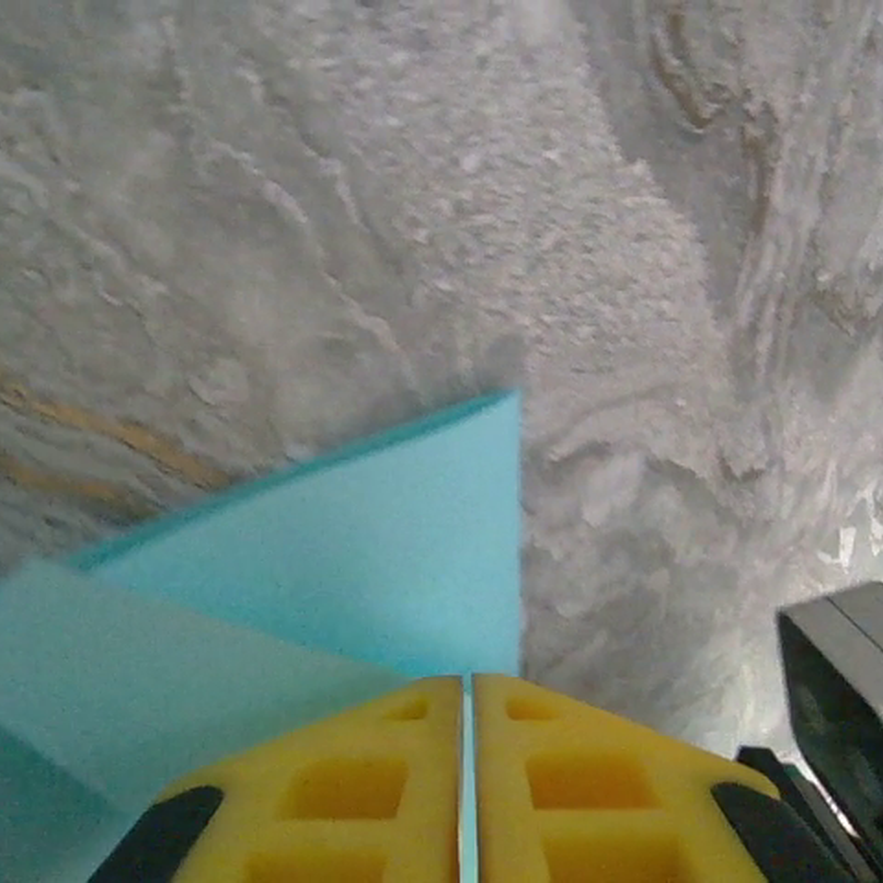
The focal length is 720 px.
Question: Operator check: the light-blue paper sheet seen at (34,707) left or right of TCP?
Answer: left

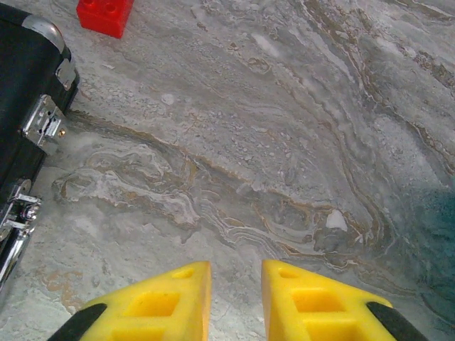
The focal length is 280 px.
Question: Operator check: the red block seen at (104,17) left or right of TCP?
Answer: left

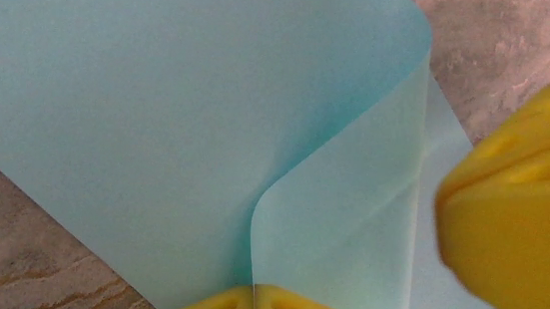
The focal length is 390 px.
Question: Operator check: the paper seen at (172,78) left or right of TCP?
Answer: left

